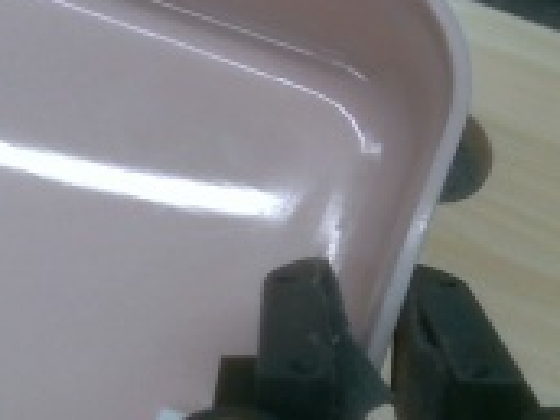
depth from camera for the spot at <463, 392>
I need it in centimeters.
7.2 cm

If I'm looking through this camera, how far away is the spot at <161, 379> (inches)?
6.0 in

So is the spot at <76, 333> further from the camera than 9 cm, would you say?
yes

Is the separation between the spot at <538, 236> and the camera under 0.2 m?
no

